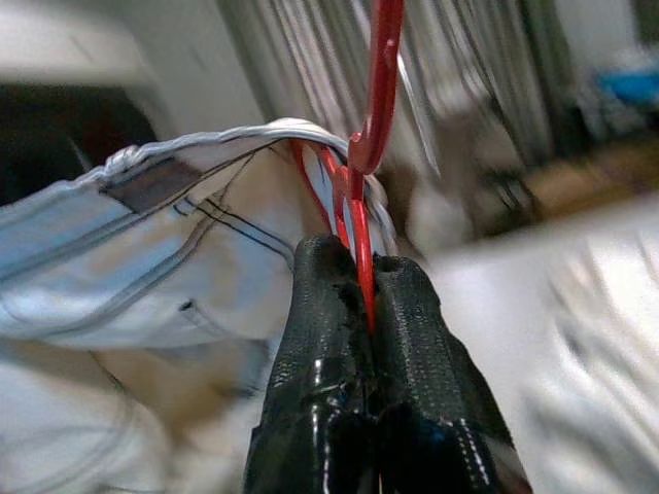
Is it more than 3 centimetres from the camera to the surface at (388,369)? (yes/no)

Yes

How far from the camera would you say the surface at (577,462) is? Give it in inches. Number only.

10.6

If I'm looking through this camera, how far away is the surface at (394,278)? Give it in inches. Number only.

3.0

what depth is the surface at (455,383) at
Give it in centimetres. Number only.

5.8

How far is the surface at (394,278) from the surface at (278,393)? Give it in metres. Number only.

0.030

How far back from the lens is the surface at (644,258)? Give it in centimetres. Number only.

37.5

